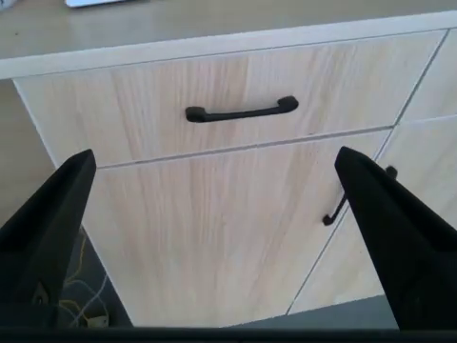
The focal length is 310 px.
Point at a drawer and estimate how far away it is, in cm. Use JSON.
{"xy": [110, 110], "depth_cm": 32.6}
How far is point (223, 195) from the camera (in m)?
0.511
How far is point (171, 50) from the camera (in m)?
0.299
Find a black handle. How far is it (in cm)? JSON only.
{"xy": [197, 115], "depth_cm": 35.0}
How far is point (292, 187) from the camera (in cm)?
54.1
